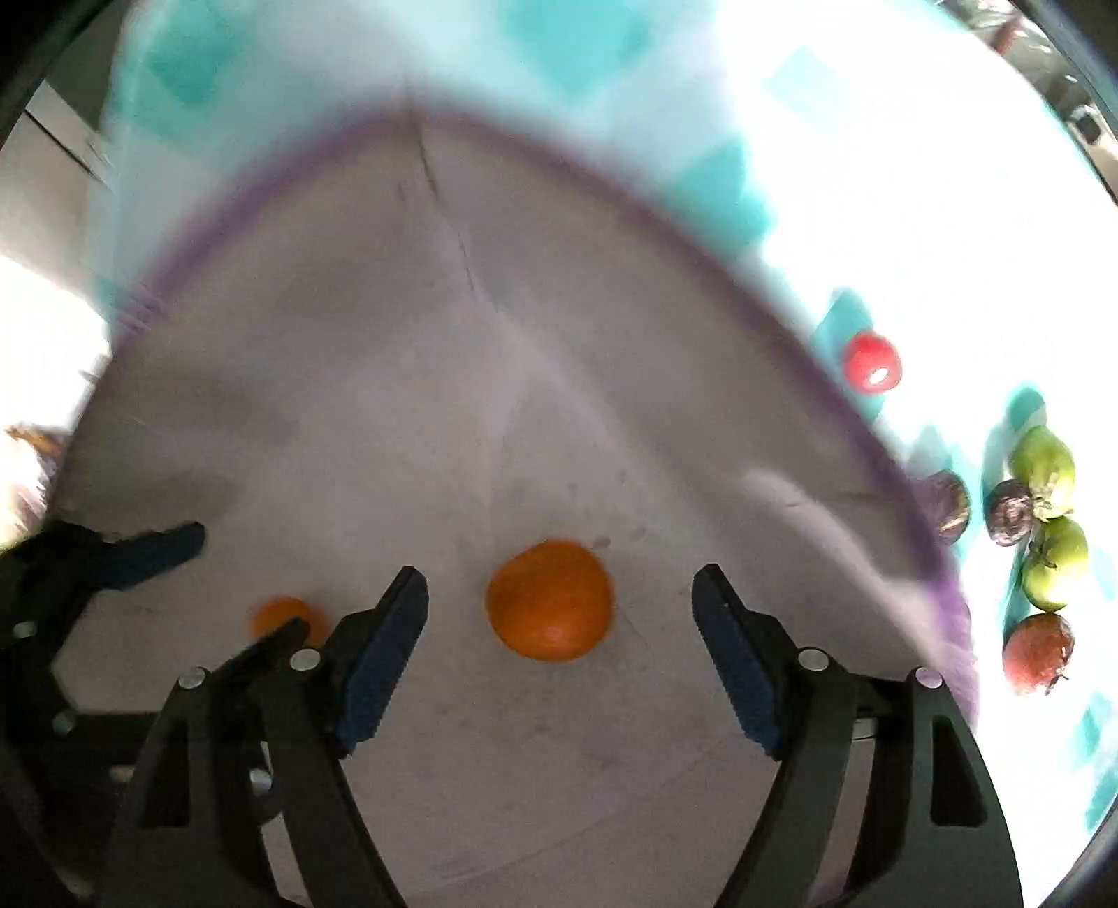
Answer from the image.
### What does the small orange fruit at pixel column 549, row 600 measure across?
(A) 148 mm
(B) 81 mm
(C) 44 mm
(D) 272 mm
C

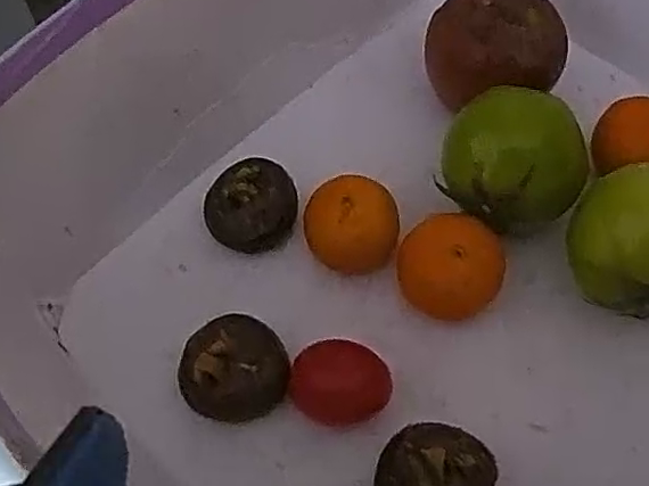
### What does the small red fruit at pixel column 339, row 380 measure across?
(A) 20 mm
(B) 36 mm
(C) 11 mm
B

